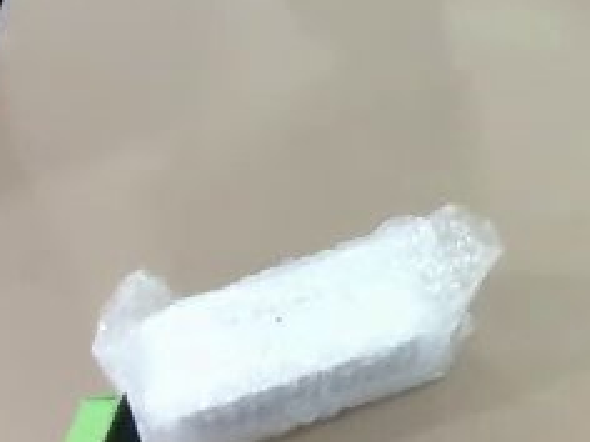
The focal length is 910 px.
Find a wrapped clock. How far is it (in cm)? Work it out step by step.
Position in the image: (298, 335)
Edges: (116, 387), (500, 250)
Apparent size = √((500 - 116)² + (387 - 250)²) = 408 px
Real size ≈ 17.7 cm
Depth = focal length × real size / apparent size = 910 × 17.7 / 408 = 39.5 cm
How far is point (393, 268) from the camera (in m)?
0.394
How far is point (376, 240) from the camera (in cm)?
40.2
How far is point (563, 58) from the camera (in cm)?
54.4
